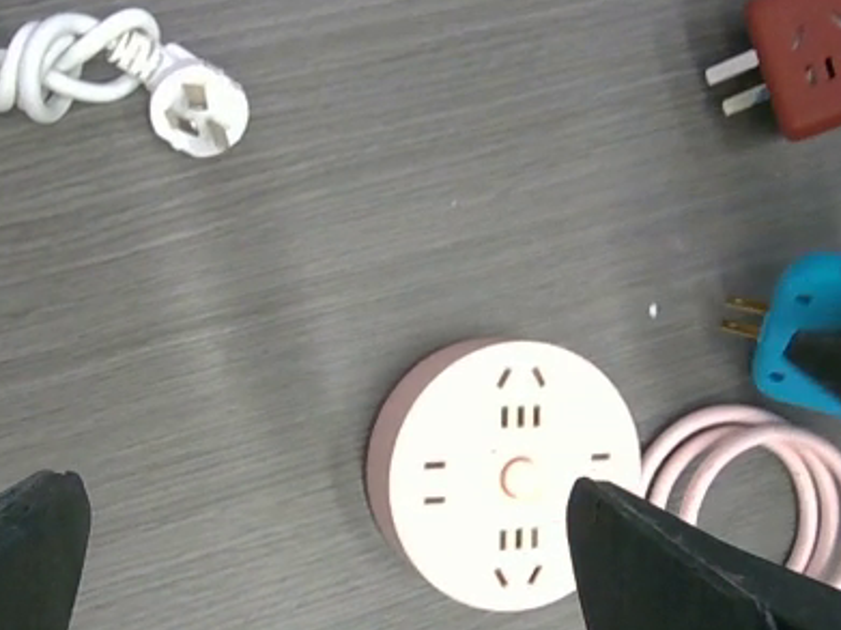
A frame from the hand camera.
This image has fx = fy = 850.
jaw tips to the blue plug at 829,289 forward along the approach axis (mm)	150
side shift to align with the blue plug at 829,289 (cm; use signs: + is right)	18.8
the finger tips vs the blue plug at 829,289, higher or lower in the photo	lower
